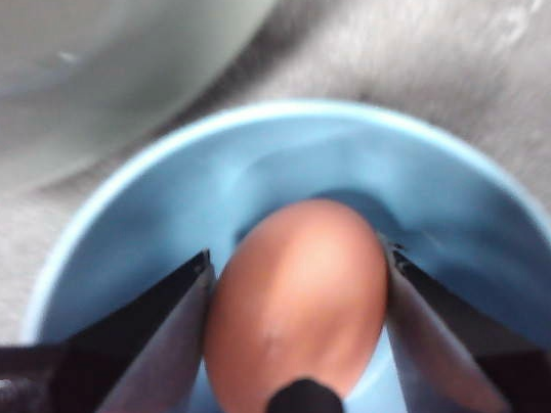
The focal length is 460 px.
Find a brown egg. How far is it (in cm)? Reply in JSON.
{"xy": [297, 311], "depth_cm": 10.0}
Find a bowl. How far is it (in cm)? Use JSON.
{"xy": [193, 193], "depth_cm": 11.8}
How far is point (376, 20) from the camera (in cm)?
15.7
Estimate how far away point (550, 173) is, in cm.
15.0
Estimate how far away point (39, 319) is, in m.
0.100
